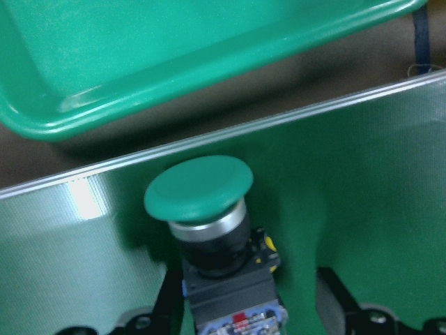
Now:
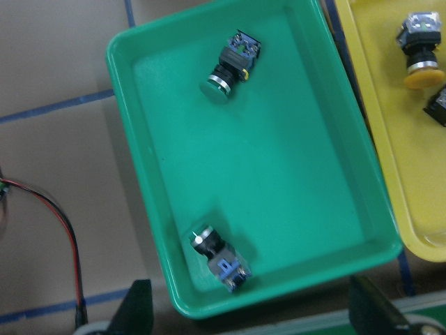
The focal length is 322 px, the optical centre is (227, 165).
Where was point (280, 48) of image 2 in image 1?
out of view
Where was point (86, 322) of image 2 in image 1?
out of view
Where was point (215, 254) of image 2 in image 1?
out of view
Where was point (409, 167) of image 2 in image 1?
out of view
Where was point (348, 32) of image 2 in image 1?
out of view
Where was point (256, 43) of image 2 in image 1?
out of view
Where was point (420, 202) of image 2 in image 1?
out of view
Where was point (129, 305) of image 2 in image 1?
on the gripper
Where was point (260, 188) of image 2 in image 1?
out of view
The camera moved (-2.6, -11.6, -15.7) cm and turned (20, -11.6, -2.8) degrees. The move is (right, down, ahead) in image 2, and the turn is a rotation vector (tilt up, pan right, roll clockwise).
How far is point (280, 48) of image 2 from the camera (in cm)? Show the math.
In image 1: out of view, so can't triangulate
Depth: about 38.4 cm
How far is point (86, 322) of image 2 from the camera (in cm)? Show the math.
In image 1: out of view, so can't triangulate
Depth: about 36.4 cm
